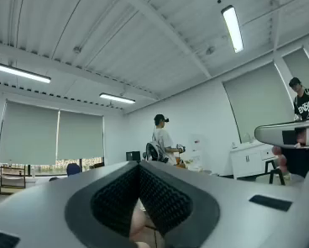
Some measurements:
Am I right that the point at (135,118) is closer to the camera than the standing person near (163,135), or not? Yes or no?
No.

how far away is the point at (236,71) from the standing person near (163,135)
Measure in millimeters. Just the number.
2804

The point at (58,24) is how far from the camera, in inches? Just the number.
44.3

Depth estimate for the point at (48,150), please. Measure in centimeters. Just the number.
314.3

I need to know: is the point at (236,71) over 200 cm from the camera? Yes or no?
Yes.

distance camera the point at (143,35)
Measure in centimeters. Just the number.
174.1

